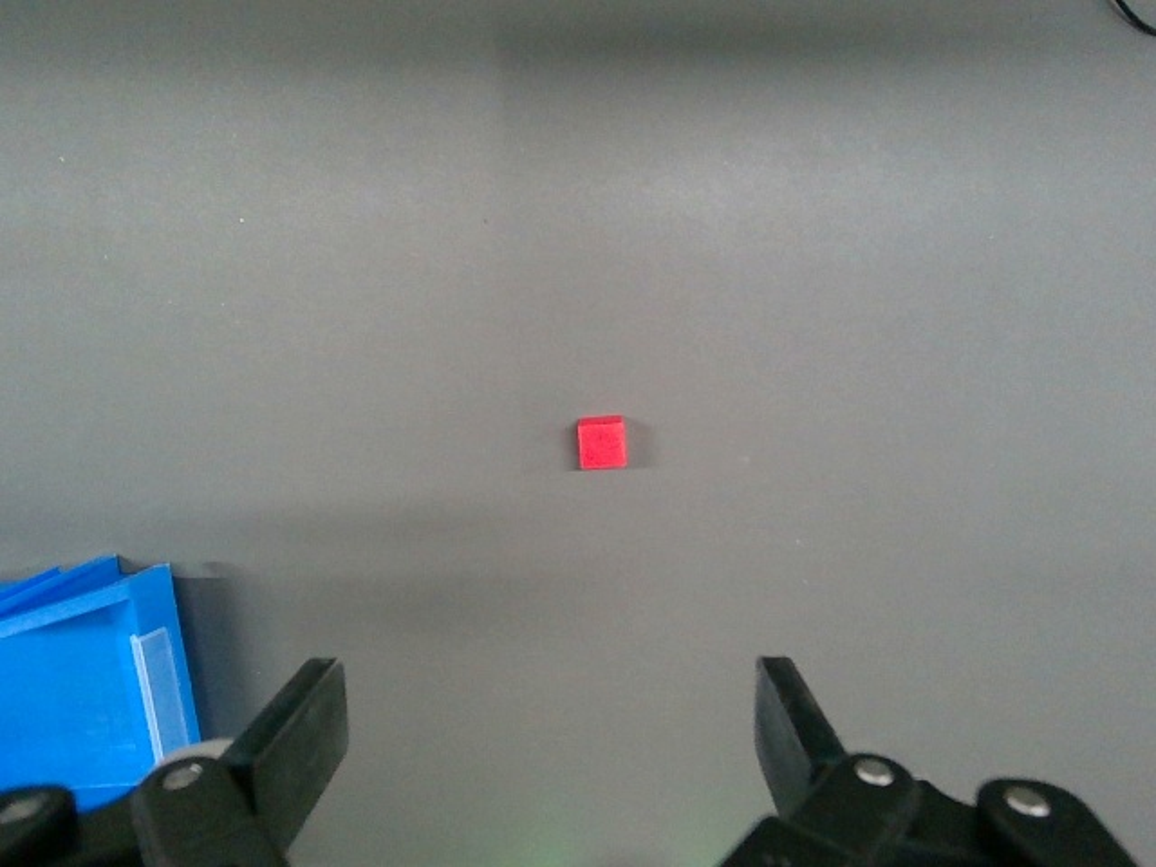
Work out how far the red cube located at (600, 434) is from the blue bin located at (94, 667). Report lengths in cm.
52.0 centimeters

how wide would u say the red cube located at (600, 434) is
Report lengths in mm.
My estimate is 38 millimeters.

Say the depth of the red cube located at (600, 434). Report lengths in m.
Around 0.560 meters.

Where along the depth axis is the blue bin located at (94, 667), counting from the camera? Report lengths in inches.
Somewhere near 25.2 inches.

